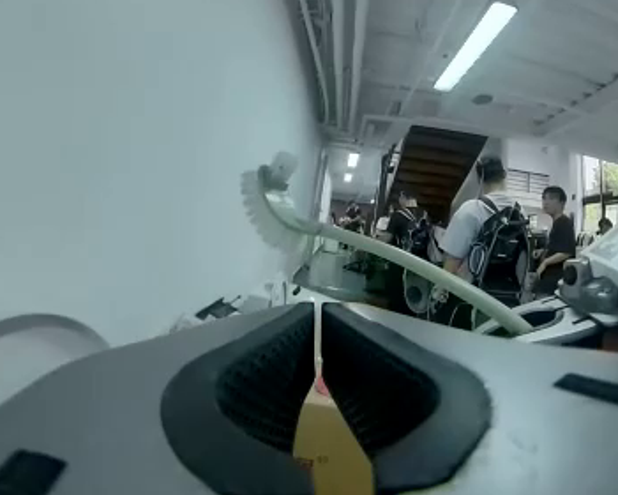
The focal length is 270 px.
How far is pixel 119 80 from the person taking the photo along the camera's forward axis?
1.622 feet

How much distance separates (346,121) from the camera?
3467 millimetres

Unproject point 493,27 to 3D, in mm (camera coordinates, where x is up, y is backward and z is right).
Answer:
(1428, -1184, 1312)

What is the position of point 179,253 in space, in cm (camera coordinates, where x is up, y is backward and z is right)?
(-4.1, -99.9, -49.8)

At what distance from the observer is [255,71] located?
1.245 m

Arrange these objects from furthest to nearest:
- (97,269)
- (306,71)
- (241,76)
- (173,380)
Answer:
(306,71) > (241,76) > (97,269) > (173,380)

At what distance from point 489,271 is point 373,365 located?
148.6cm

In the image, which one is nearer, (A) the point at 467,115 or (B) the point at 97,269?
(B) the point at 97,269

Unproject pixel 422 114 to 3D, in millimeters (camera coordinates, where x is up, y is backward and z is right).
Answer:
(1823, -3255, 1644)

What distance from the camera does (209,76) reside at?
34.33 inches

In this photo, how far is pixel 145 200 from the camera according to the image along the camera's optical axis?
29.30 inches

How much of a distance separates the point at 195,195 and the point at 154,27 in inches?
25.12

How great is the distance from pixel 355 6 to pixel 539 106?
291.6 centimetres

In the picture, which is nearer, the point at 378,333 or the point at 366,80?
the point at 378,333

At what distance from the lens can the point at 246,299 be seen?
60.50 inches

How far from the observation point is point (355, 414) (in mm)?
101

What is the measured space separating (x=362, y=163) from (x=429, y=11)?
2.661 meters

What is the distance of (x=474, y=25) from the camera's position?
1.250m

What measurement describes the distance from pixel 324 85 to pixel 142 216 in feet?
8.316

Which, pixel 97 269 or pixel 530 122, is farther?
pixel 530 122

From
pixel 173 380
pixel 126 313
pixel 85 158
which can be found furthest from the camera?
pixel 126 313

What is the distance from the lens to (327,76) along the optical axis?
2437 millimetres

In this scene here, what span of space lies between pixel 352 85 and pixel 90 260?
2.752 meters
